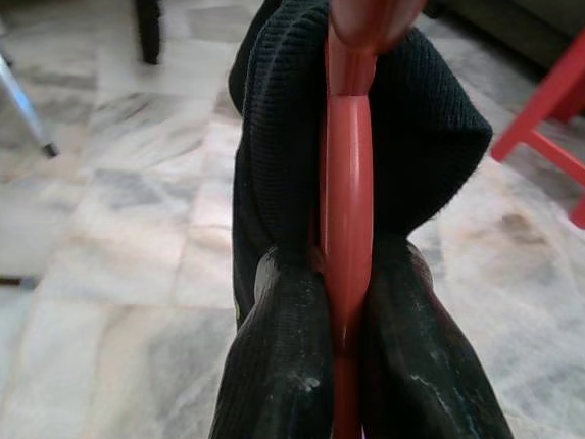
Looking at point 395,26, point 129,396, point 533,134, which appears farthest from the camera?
point 533,134

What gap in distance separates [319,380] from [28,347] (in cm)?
86.5

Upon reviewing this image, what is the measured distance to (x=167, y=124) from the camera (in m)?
1.069

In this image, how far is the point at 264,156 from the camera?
87 mm

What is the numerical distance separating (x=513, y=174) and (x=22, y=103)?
1181 millimetres

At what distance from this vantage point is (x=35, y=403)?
69.6 cm

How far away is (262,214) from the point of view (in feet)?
0.326

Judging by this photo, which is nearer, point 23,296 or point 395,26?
point 395,26

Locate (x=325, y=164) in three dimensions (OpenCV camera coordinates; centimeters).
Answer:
(0.6, -1.0, 7.6)

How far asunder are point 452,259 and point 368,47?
3.023 ft

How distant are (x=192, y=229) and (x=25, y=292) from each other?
0.332 meters

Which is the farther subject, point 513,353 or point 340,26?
point 513,353

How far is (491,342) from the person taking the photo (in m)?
0.808

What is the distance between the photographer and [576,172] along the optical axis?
0.942m

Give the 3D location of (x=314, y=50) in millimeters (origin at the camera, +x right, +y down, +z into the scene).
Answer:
(4, -32, 77)

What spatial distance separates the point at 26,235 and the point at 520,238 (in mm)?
1090

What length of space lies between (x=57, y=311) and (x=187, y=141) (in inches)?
18.91

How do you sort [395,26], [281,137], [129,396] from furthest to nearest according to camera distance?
[129,396]
[281,137]
[395,26]

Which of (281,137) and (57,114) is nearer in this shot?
(281,137)

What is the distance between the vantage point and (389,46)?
62 mm

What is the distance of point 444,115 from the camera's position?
3.13 inches

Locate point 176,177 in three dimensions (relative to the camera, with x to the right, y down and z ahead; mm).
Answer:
(-270, -98, 973)

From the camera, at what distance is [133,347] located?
2.490ft
